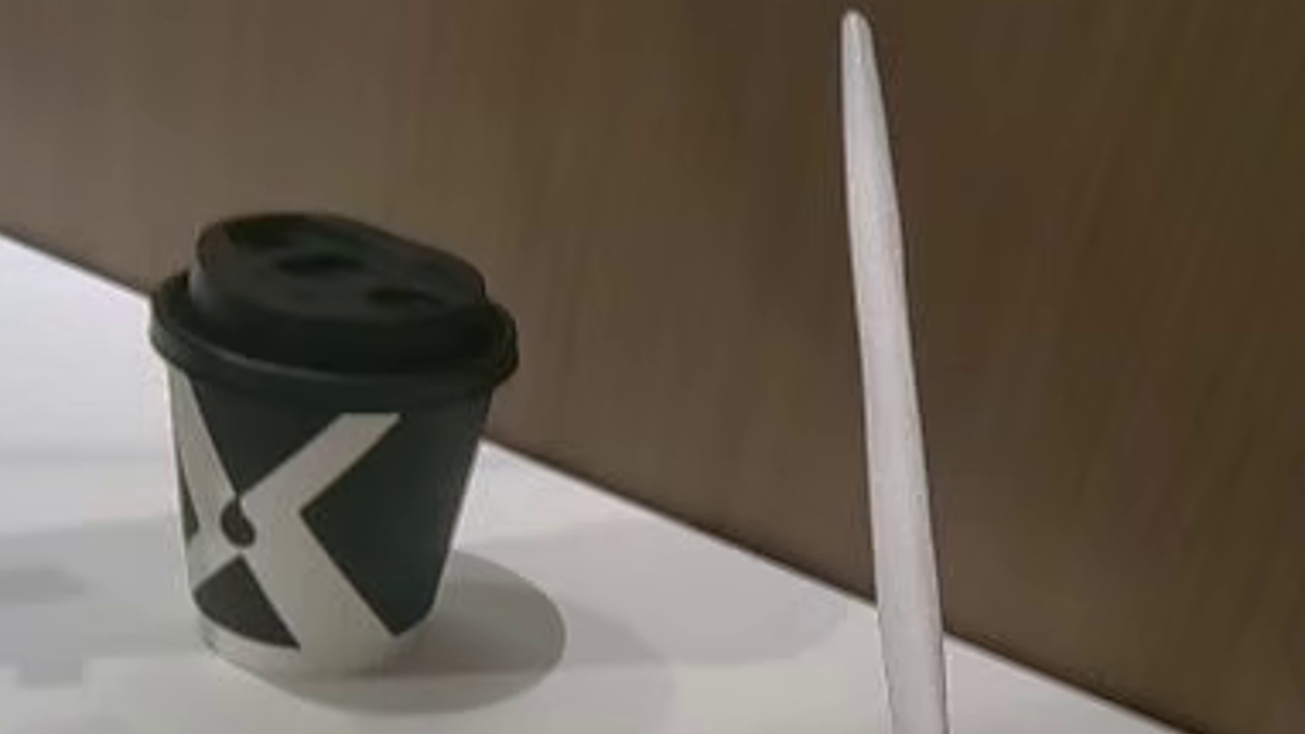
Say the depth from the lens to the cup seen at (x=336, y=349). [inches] It's 12.5 in away.
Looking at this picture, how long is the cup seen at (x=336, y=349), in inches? Maybe 4.8 in.
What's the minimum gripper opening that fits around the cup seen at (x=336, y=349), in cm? Around 7.5 cm across.
